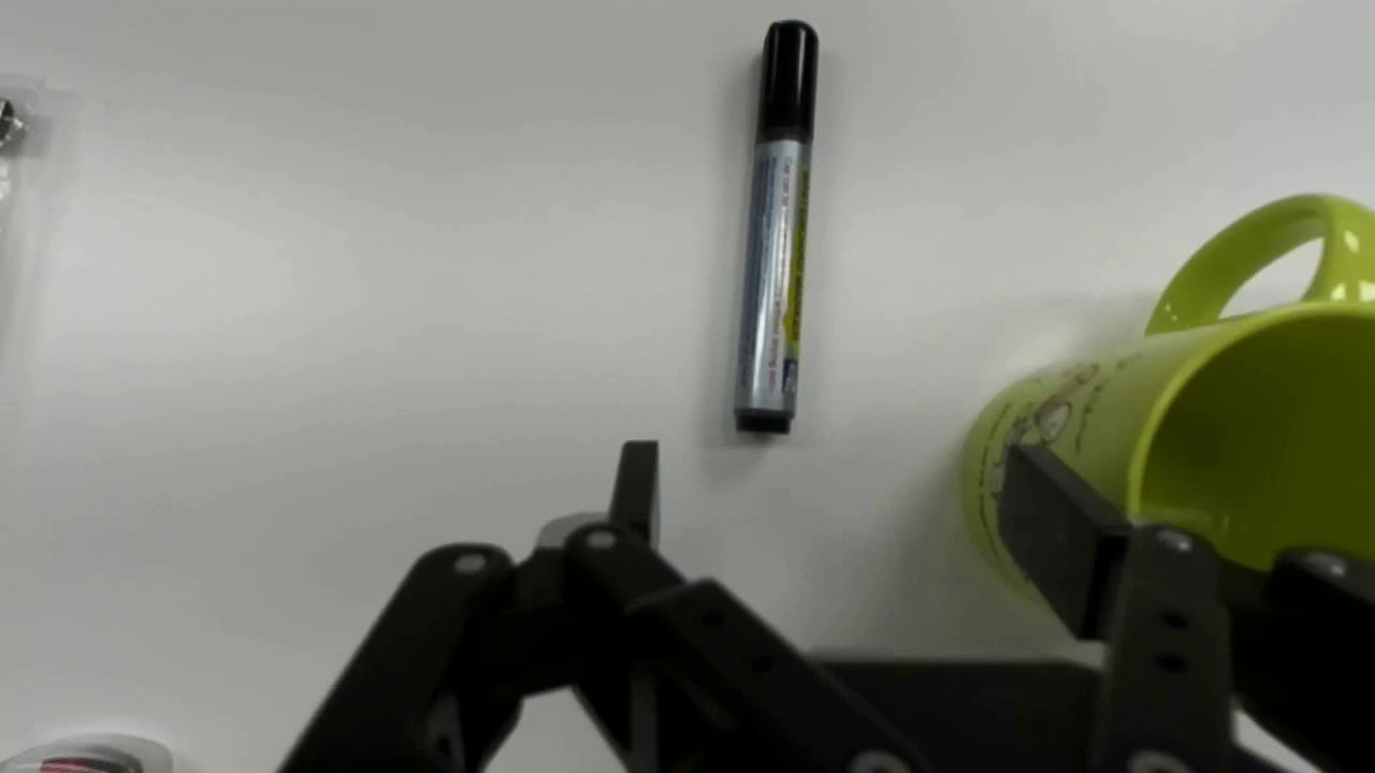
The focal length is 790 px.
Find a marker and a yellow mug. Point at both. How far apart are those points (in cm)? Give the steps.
Marker: at (776, 253), depth ≈ 24.1 cm
Yellow mug: at (1210, 420), depth ≈ 22.5 cm
Gap in the image plane ≈ 13.2 cm
Depth gap = 24.1 − 22.5 = 1.6 cm
Distance = √(gap in the image plane² + depth gap²) = √(13.2² + 1.6²) = 13.3 cm
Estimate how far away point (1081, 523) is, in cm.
13.3
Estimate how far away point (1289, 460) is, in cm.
20.8
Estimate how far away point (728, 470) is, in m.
0.250
